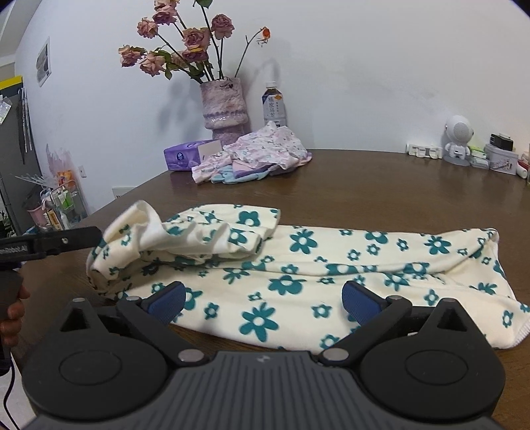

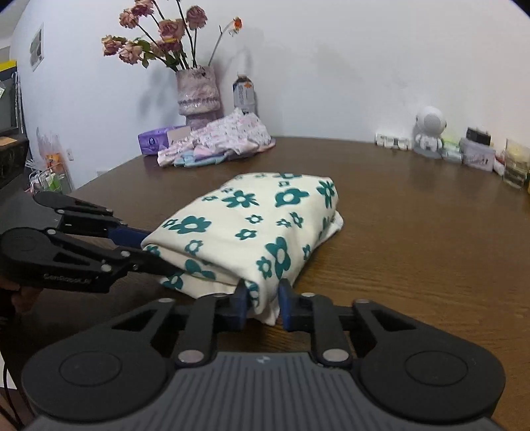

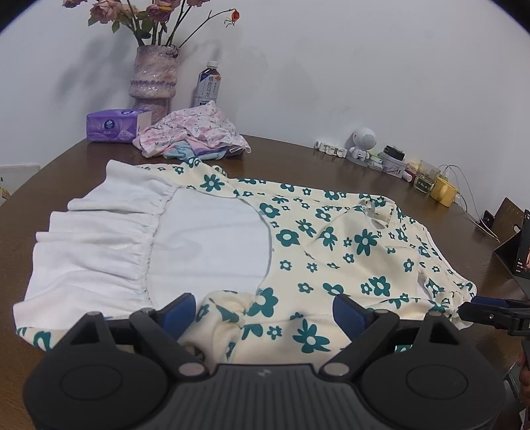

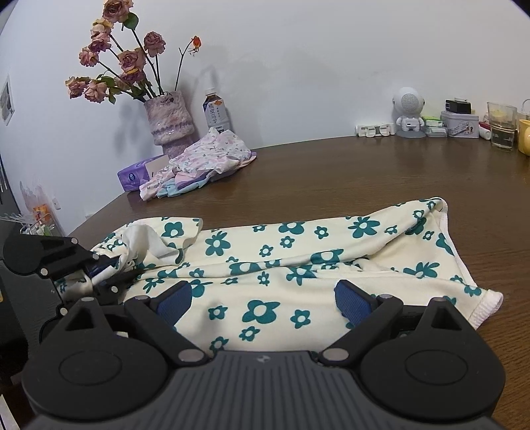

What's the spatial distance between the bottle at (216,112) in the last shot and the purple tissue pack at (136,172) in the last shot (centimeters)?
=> 27.5
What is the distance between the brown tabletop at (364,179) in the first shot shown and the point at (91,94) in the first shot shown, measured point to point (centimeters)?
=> 142.8
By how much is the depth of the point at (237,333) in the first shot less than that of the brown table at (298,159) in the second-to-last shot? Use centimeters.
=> 44.5
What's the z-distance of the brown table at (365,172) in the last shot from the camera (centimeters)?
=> 37.8
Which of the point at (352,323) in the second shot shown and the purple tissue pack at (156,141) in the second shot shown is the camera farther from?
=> purple tissue pack at (156,141) in the second shot shown
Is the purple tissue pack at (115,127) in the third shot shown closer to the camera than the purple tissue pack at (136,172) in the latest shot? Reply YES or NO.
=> YES.
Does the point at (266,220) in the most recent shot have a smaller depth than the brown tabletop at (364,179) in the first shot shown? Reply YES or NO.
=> YES.
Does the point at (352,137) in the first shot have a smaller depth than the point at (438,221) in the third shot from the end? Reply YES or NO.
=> NO.
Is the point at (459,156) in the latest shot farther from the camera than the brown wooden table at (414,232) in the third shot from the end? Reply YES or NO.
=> YES.
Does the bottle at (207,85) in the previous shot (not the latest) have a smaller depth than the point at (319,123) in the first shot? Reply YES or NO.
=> YES.
